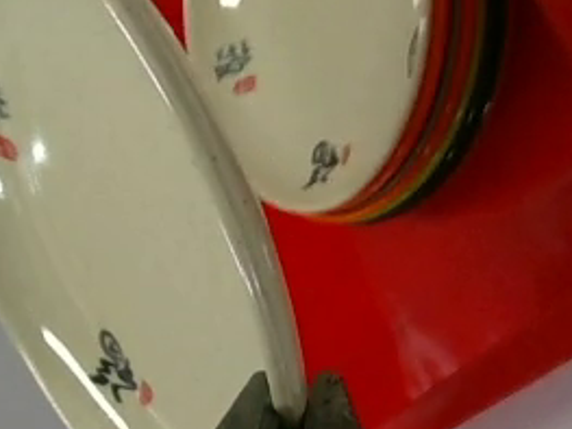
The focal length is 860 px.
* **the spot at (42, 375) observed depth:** 23.7cm.
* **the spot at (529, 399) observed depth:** 30.8cm.
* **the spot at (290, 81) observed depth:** 34.0cm.
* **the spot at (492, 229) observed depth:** 31.4cm.
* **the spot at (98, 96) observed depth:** 17.5cm.
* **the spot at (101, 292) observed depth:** 21.5cm.
